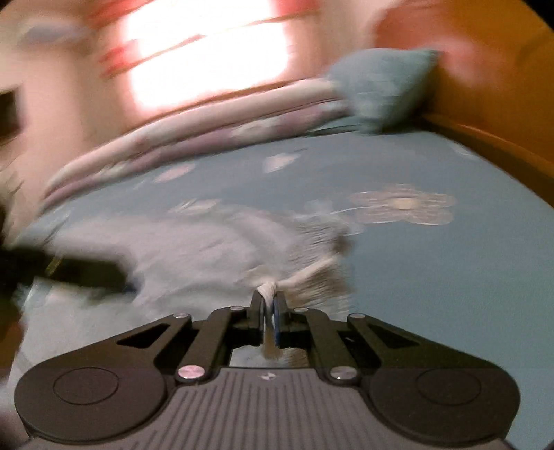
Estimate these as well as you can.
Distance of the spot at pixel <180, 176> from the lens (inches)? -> Approximately 26.3 in.
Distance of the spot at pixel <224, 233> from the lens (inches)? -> Approximately 13.0 in.
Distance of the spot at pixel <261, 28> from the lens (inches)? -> Approximately 67.9 in.
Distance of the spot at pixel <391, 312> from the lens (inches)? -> Approximately 7.2 in.
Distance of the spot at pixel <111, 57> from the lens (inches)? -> Approximately 70.2 in.
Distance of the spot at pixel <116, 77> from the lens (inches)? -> Approximately 75.1 in.
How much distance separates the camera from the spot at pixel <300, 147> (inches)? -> Approximately 26.0 in.
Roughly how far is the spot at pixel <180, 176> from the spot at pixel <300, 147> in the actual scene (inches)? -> Approximately 13.2 in.
